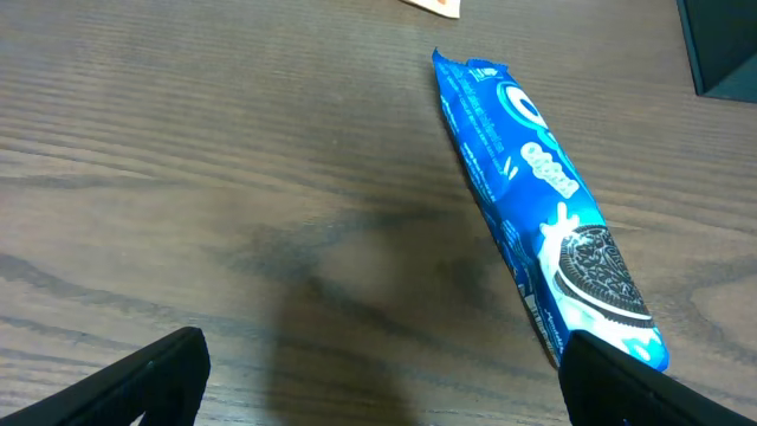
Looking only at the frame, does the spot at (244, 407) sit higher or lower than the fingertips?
lower
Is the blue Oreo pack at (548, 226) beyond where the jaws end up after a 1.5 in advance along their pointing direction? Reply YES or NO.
YES
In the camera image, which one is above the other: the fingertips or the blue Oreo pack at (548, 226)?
the blue Oreo pack at (548, 226)
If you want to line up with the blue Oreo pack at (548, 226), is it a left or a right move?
right
